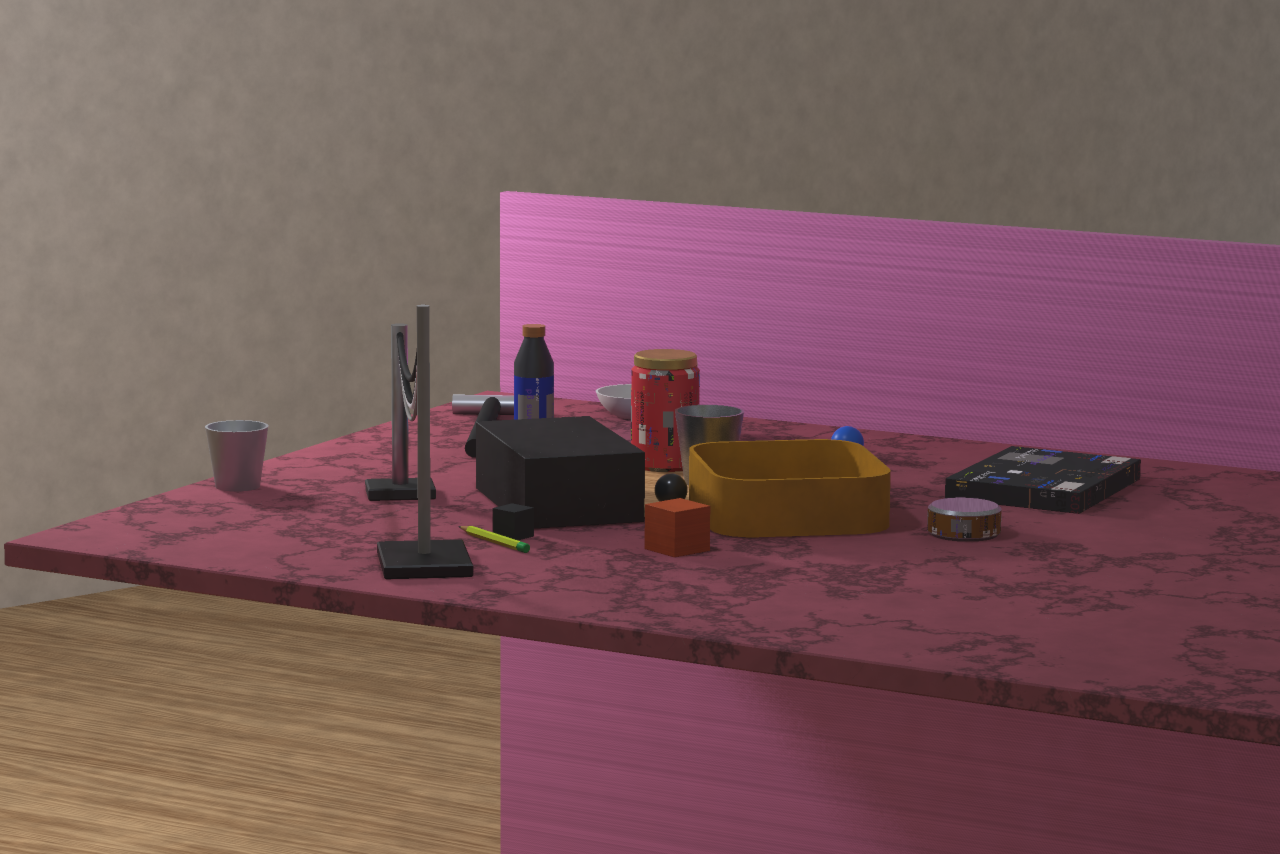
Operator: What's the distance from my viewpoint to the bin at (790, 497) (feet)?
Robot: Approx. 12.0 ft.
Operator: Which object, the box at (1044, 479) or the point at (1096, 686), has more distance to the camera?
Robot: The box at (1044, 479).
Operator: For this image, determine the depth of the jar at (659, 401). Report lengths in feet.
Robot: Approx. 13.1 ft.
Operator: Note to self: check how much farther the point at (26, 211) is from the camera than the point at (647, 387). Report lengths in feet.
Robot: Approx. 8.0 ft.
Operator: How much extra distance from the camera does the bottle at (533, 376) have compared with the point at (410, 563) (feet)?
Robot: Approx. 2.2 ft.
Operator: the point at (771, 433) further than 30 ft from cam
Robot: No.
